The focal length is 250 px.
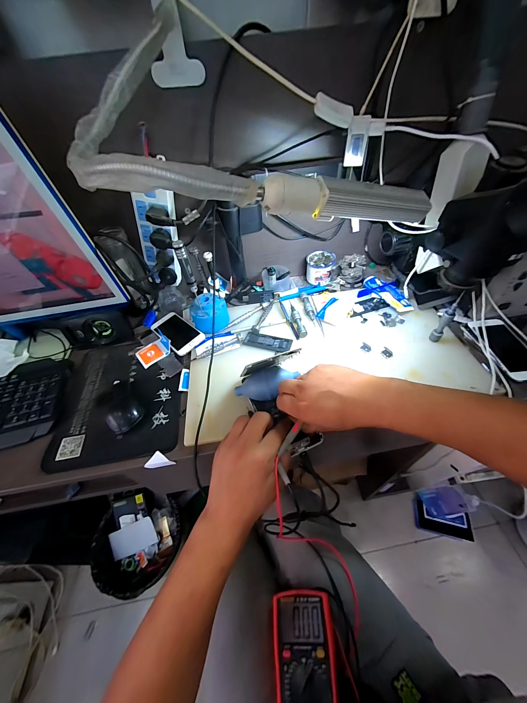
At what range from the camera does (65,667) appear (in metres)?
0.744

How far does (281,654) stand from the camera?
36.0 cm

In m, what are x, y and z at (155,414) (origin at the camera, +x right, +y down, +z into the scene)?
(-0.183, 0.106, 0.426)

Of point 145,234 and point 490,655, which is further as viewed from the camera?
point 490,655

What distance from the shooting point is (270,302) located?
0.571 meters

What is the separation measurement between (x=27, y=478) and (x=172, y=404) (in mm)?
245

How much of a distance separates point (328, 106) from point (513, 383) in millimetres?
514

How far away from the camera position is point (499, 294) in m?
0.447

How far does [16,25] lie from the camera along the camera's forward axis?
325 millimetres

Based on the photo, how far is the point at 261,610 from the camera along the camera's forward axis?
419mm

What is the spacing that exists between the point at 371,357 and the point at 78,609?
1.271 m

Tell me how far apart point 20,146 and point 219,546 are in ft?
1.713

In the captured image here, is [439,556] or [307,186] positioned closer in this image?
[307,186]

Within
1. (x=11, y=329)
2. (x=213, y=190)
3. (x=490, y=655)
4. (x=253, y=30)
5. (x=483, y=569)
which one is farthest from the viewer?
(x=483, y=569)

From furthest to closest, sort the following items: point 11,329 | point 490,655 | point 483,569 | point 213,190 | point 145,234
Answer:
point 483,569 > point 490,655 > point 11,329 > point 145,234 > point 213,190

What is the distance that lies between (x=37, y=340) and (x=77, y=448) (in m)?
0.307

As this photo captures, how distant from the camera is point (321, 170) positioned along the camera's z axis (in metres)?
0.454

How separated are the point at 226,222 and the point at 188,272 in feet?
0.443

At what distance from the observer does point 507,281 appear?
43.6cm

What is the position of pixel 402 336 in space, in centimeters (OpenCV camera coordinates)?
(26.7, -2.9, 48.5)

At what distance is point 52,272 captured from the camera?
0.437 meters

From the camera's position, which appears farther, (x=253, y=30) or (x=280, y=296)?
(x=280, y=296)

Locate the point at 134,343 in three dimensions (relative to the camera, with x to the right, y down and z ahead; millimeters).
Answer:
(-274, -17, 532)
